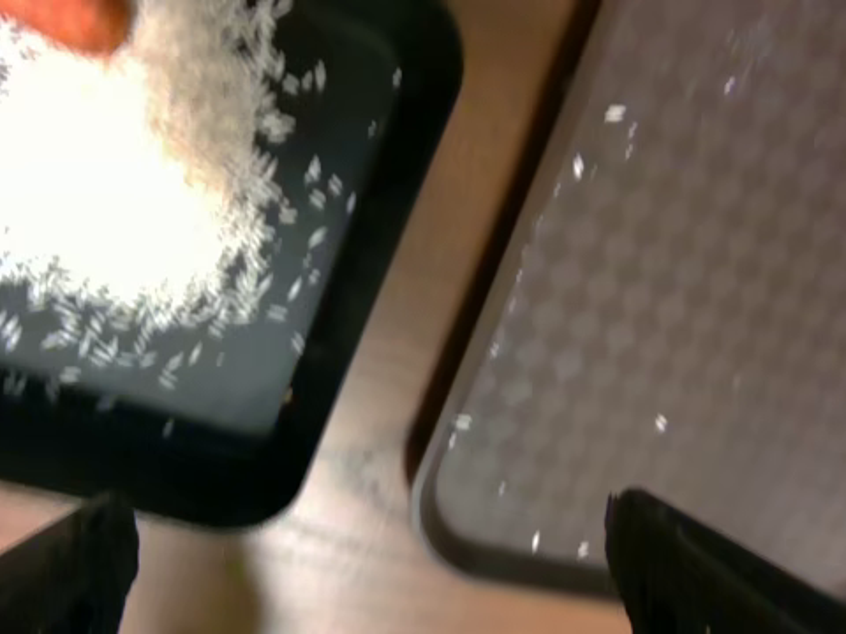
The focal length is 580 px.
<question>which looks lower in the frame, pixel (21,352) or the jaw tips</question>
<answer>the jaw tips</answer>
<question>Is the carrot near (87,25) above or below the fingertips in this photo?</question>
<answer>above</answer>
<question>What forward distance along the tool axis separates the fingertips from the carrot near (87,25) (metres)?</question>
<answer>0.110 m</answer>
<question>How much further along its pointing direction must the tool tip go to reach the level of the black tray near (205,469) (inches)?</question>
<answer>4.2 in</answer>
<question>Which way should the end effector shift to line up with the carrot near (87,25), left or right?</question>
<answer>left</answer>
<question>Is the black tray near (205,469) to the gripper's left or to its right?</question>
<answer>left</answer>
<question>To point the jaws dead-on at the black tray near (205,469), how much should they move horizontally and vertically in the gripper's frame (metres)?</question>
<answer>left: 0.064 m; down: 0.083 m</answer>
